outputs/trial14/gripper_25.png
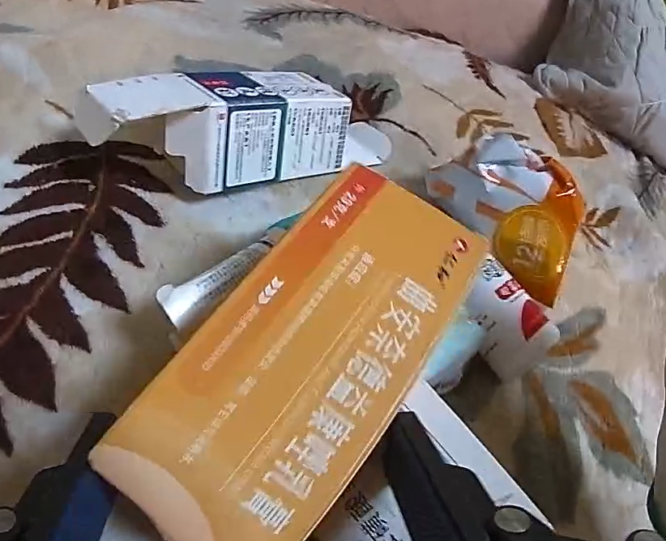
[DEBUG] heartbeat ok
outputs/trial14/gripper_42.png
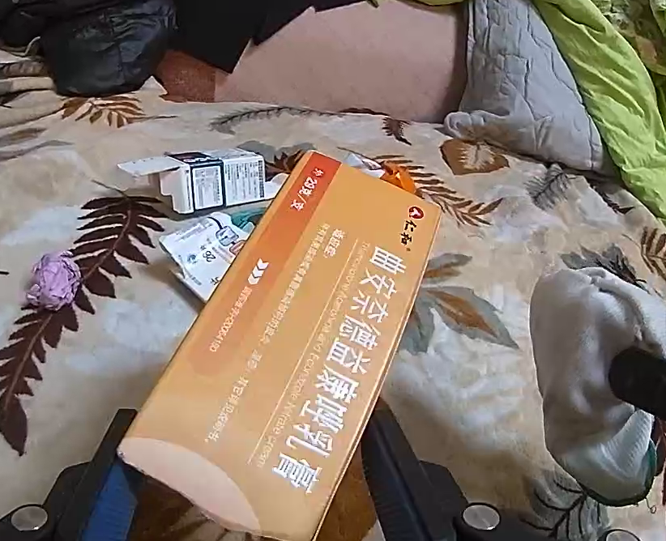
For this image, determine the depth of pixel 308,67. 67.4 cm
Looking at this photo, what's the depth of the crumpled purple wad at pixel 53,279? 22.9 cm
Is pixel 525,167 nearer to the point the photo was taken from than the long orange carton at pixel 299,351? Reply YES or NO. NO
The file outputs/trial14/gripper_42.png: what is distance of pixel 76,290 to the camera 24.8 cm
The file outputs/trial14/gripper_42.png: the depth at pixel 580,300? 16.7 cm
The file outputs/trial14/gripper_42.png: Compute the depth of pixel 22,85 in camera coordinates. 46.9 cm
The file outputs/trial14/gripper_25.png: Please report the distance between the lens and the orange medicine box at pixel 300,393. 10.6 cm
